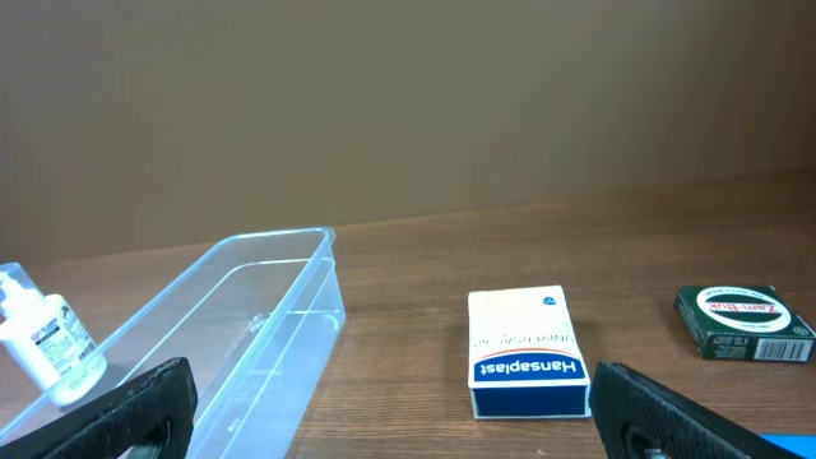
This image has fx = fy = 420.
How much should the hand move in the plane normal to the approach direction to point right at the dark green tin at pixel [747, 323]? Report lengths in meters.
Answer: 0.249 m right; 0.116 m down.
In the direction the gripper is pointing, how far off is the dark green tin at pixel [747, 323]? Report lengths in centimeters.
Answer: Approximately 17.3 cm.
